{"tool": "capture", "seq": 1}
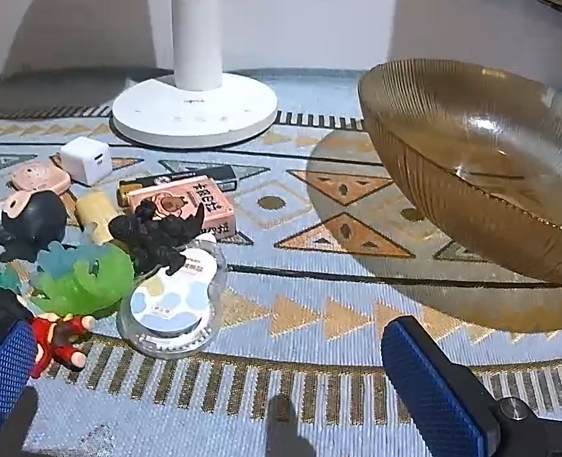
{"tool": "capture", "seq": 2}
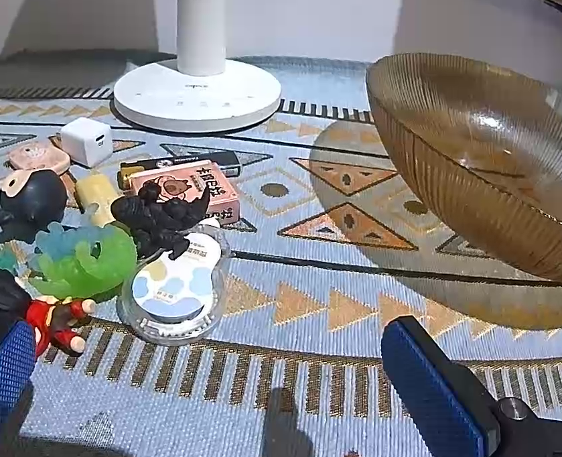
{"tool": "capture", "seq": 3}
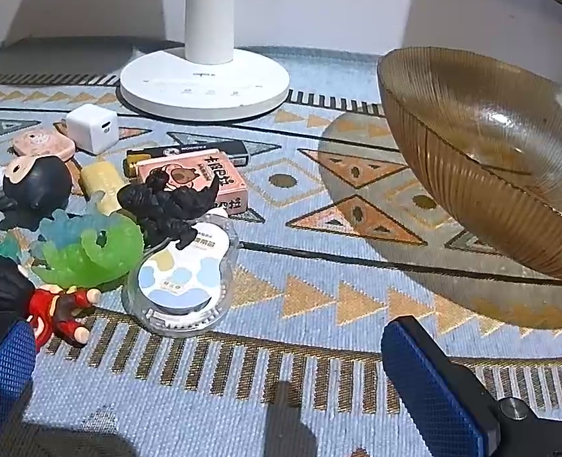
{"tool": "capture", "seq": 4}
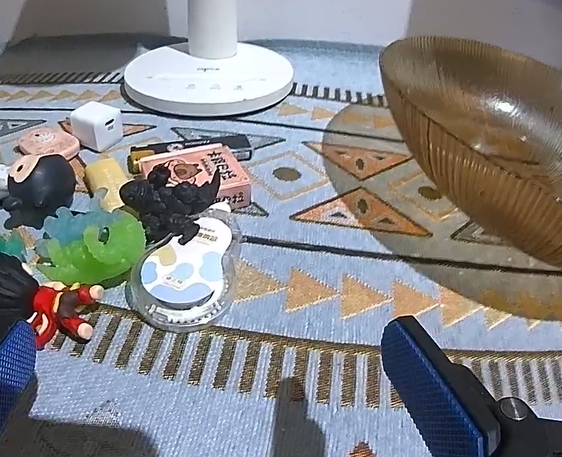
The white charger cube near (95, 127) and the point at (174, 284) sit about 5.8in from each other.
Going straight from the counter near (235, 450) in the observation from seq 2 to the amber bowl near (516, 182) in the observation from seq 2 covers 12.2in.
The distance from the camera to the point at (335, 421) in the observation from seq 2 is 6.2in.
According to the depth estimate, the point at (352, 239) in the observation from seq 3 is 9.3in from the camera.
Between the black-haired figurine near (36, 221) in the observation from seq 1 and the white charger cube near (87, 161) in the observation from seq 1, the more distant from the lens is the white charger cube.
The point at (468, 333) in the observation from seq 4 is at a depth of 7.4in.
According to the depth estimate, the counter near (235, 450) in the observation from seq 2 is 5.6in from the camera.
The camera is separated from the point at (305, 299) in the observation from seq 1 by 8.5in.
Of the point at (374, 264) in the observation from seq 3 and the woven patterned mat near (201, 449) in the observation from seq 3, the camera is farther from the point at (374, 264) in the observation from seq 3.
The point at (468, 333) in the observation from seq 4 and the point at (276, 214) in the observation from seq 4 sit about 5.0in from each other.
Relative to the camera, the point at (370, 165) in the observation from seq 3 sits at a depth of 11.8in.
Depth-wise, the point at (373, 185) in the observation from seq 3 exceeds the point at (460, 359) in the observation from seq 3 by 3.9in.
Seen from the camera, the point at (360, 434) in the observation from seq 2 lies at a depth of 6.0in.
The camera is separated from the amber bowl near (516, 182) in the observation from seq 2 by 12.6in.
